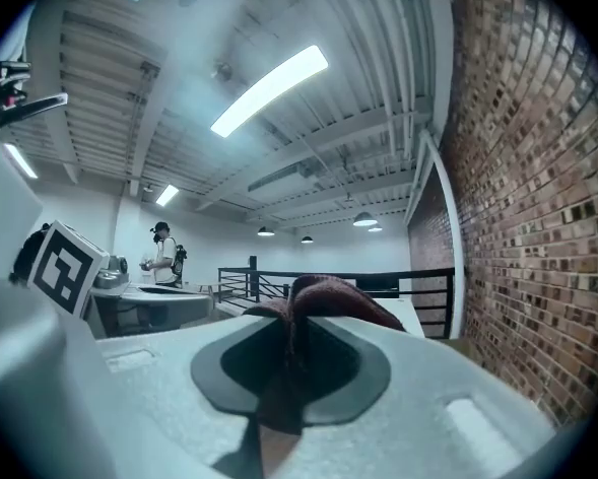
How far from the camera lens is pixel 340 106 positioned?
1.54 m

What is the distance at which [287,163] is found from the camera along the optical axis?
2331 millimetres

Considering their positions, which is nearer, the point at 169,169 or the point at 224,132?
the point at 224,132

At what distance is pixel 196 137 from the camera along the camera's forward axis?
182.9cm

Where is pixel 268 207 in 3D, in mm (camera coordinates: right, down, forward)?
(-1020, -1070, 4986)

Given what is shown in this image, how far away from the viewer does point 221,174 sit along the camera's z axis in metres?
2.95

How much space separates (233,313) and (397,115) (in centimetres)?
415.5

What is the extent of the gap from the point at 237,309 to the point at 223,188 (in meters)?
2.75

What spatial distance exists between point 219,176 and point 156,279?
7.971ft

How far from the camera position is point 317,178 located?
9.074ft

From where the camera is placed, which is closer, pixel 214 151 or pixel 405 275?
pixel 405 275

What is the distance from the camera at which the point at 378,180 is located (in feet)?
10.59

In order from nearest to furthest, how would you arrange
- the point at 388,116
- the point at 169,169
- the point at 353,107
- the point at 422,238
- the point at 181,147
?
the point at 388,116 < the point at 353,107 < the point at 181,147 < the point at 169,169 < the point at 422,238

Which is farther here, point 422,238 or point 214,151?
point 422,238

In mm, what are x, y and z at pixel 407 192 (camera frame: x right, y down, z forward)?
(3368, -1431, 4051)

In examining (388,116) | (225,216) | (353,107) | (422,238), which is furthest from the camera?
(225,216)

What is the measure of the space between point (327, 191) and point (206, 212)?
12.454ft

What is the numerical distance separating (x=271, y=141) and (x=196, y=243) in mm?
3715

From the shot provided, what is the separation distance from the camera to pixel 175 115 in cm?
133.1

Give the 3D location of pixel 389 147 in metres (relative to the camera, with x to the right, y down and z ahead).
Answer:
(1.518, -1.517, 2.100)

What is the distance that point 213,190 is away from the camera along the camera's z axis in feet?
11.62

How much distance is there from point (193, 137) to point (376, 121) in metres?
2.64

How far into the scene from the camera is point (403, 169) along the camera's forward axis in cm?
289.3
